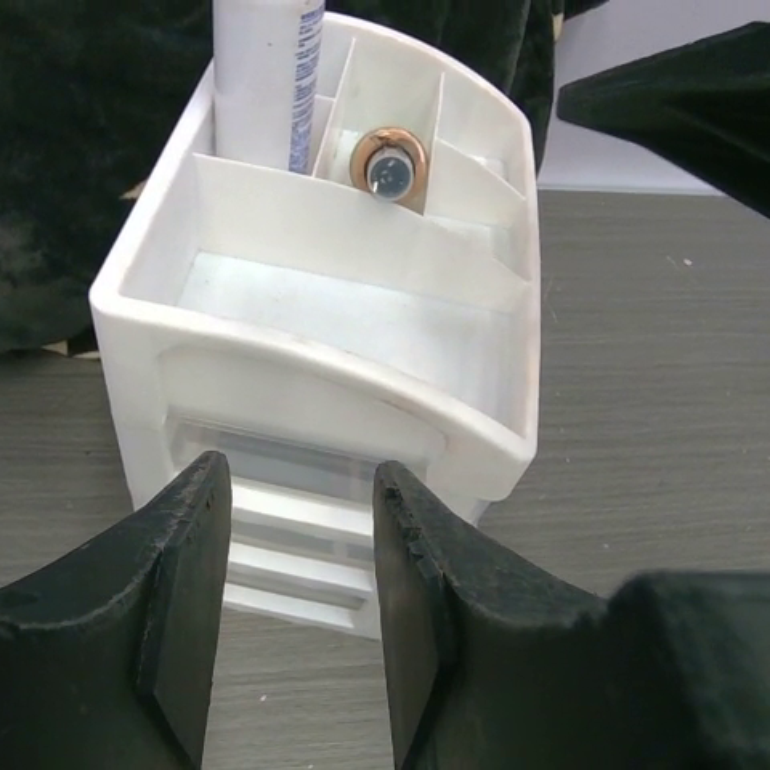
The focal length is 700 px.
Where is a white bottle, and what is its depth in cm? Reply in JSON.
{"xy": [267, 31], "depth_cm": 25.9}
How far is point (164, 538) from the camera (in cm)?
9.5
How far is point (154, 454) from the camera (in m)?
0.29
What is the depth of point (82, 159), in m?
0.41
